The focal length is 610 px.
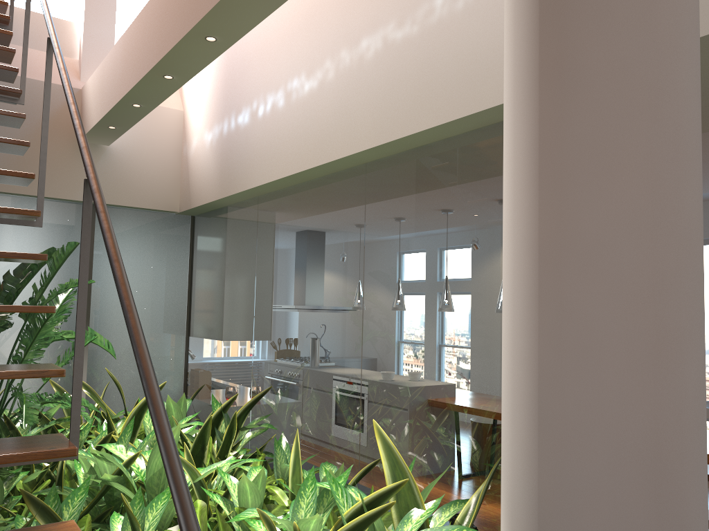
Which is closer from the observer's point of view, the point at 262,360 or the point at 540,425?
the point at 540,425

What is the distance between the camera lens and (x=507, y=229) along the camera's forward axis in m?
1.08

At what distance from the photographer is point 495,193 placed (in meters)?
2.36

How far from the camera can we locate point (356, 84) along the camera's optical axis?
293 centimetres

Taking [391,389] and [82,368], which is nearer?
[82,368]

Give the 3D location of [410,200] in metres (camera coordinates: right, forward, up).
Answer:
(0.25, 2.78, 0.29)

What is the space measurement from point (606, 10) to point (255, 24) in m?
1.89

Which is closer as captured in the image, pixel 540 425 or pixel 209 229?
pixel 540 425

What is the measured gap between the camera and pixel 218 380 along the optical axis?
440 cm

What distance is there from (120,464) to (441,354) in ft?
4.58

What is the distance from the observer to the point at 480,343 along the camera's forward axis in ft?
7.80

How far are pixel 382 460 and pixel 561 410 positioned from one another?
115cm

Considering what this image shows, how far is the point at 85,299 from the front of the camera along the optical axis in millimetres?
1566

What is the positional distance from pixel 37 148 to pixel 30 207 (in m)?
0.42

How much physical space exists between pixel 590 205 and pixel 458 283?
156 centimetres

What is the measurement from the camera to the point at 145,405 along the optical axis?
3356 mm

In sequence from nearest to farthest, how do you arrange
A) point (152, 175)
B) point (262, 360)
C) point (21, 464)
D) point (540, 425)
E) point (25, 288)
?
1. point (540, 425)
2. point (21, 464)
3. point (262, 360)
4. point (25, 288)
5. point (152, 175)

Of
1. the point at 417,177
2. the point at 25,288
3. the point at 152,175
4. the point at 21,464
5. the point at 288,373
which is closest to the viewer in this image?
the point at 21,464

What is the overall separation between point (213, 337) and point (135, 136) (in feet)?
5.43

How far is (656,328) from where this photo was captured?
3.01 feet

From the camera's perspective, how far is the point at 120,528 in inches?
87.5

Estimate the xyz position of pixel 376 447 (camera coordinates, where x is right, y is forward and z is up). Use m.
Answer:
(0.10, 2.87, -0.85)

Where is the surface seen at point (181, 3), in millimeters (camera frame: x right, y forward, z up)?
(-771, 2741, 1170)
